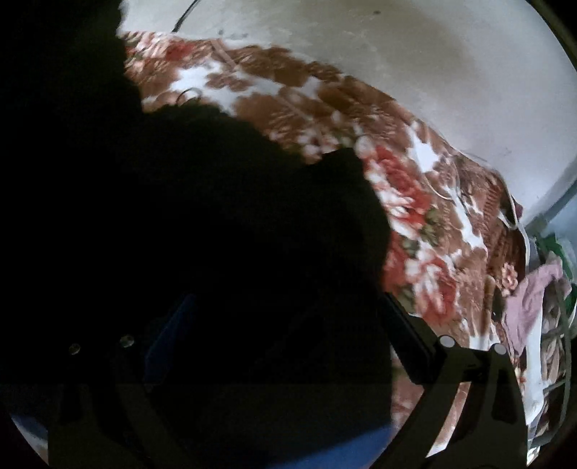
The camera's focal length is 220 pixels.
(1) Depth reading at the spot at pixel x=220, y=56 (centimeters)?
Solution: approx. 33.2 centimeters
(2) Less than 69 centimeters from the camera: is that where the spot at pixel x=288, y=81 is?
Solution: yes
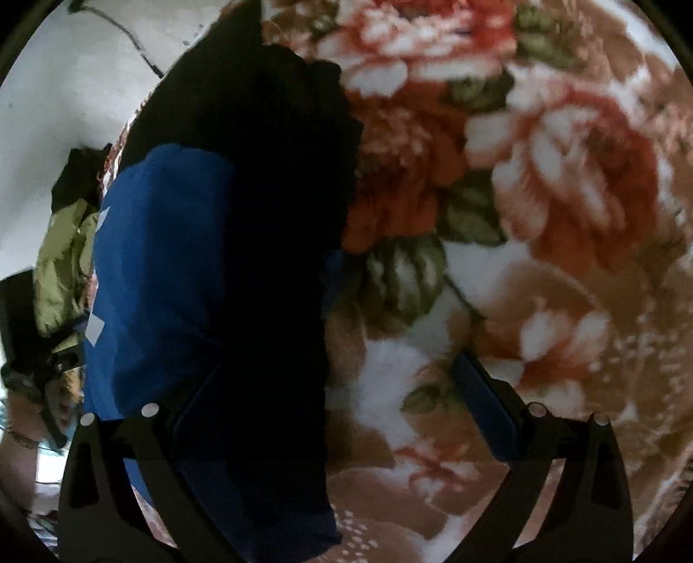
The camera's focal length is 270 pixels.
(3) Depth reading at the spot at pixel x=533, y=284 (centimeters)?
Solution: approx. 10.1 centimeters
(4) Less than 12 centimeters from the camera: is that where the spot at pixel x=367, y=92 is?
Solution: no
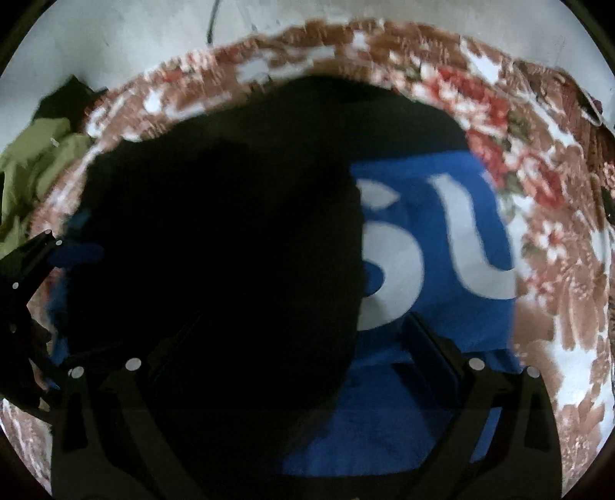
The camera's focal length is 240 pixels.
(5) Depth reading at the spot at pixel x=497, y=254 (centimeters)?
Solution: approx. 12.0 centimeters
(6) Less than 30 centimeters from the camera: is that where the spot at pixel x=388, y=126 is?
Solution: yes
